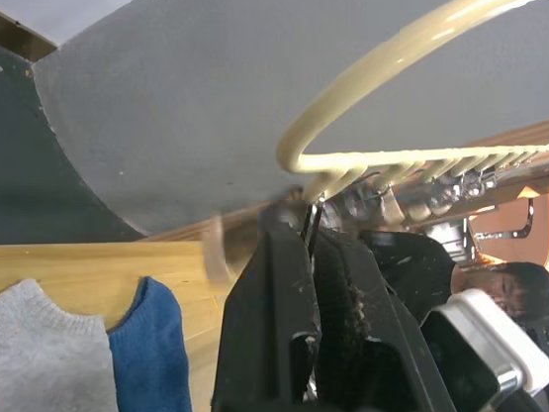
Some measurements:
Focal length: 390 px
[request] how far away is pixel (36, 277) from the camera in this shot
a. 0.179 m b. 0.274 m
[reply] b. 0.274 m
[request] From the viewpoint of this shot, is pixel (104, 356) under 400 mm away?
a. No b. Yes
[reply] b. Yes
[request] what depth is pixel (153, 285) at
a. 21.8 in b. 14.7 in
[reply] b. 14.7 in
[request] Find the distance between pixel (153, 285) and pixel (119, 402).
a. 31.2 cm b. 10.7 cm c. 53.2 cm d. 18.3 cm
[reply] b. 10.7 cm
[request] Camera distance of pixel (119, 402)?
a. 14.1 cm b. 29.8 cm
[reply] b. 29.8 cm
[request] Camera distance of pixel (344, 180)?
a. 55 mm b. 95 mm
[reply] b. 95 mm
